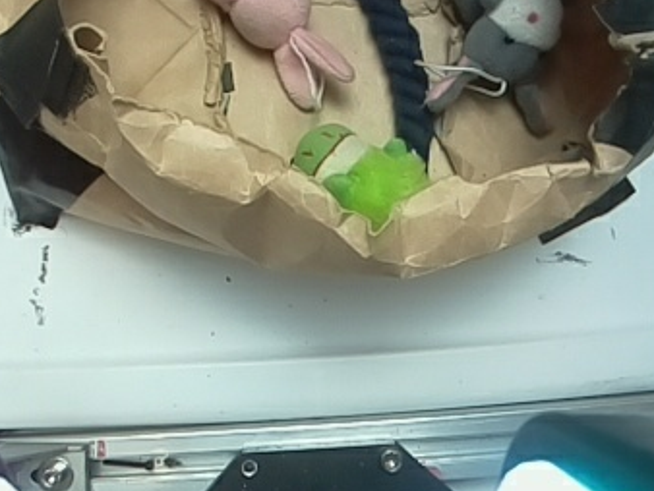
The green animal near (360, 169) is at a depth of 26.3 centimeters.
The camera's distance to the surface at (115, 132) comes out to 18.1 centimeters.
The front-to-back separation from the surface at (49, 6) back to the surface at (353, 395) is 10.4 centimeters.
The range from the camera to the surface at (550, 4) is 26.4 centimeters.
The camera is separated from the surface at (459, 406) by 29.0 centimeters.
